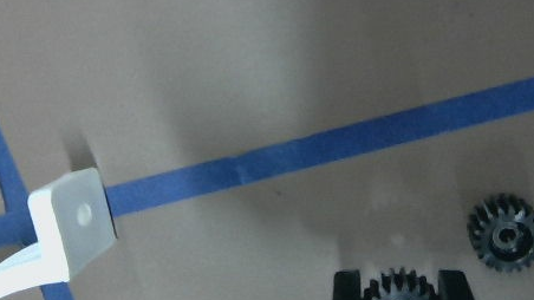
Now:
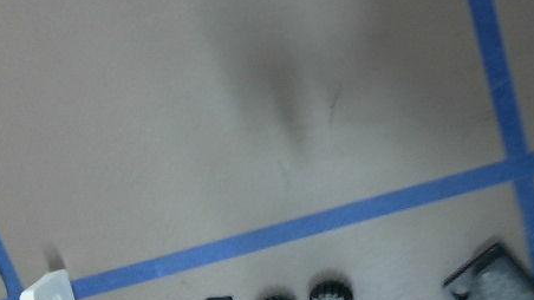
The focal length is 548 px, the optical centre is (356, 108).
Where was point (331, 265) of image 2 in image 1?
[505, 168]
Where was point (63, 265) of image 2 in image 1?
[93, 162]
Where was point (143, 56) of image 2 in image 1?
out of view
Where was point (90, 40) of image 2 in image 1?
out of view
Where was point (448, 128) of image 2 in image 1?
out of view
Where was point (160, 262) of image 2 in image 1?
[243, 161]
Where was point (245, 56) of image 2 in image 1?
out of view
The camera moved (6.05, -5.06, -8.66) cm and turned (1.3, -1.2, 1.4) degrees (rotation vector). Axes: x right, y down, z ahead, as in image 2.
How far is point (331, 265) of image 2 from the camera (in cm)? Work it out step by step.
Same point in image 1: (505, 168)
Lens distortion: small
Corrected for the turn = (505, 168) rotated by (-1.3, 1.2, -1.4) degrees = (519, 177)
Shift in x = 519 - 331 = 188 px
Pixels from centre = 519 - 356 = 163 px
Depth = (focal length × move right - pixels from centre × move ahead) / shift = (548 × 6.05 - 163 × (-8.66)) / 188 = (3315.4 - (-1411.58)) / 188 = 4726.98 / 188 = 25.1 cm
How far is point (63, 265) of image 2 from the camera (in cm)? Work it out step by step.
Same point in image 1: (93, 162)
Lens distortion: small
Corrected for the turn = (93, 162) rotated by (-1.3, 1.2, -1.4) degrees = (108, 180)
Shift in y = 180 - 265 = -85 px
Pixels from centre = 180 - 108 = 72 px
Depth = (focal length × move down - pixels from centre × move ahead) / shift = (548 × (-5.06) - 72 × (-8.66)) / (-85) = (-2772.88 - (-623.52)) / (-85) = -2149.36 / (-85) = 25.3 cm
